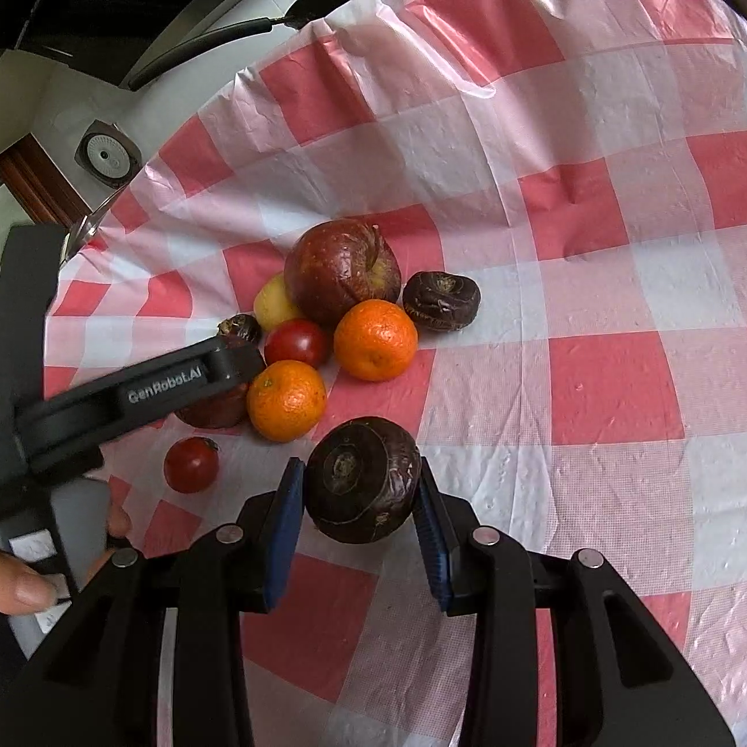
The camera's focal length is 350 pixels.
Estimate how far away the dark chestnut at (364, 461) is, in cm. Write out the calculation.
Real span ≈ 4.0 cm
Edges: (352, 544), (372, 416)
Span in pixels = √((372 − 352)² + (544 − 416)²) = 130 px
Distance from the camera = focal length × real span / span in pixels = 350 × 4.0 / 130 = 10.8 cm
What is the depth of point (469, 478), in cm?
12.5
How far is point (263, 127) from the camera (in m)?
0.16
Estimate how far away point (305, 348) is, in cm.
19.5
